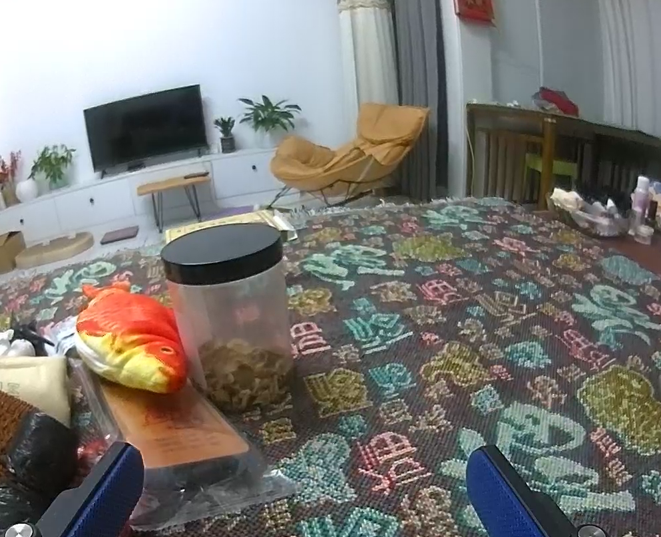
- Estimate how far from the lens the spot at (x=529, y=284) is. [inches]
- The depth is 20.4 inches.
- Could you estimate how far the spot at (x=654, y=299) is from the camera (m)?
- The camera is 0.468 metres from the spot at (x=654, y=299).
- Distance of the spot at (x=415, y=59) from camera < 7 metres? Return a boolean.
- True
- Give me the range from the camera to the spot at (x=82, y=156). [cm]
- Roughly 282.6 centimetres from the viewpoint.
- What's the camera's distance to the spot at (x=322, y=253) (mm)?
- The spot at (x=322, y=253) sits about 631 millimetres away.
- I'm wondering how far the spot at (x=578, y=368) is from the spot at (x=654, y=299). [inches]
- It comes to 10.6 inches.
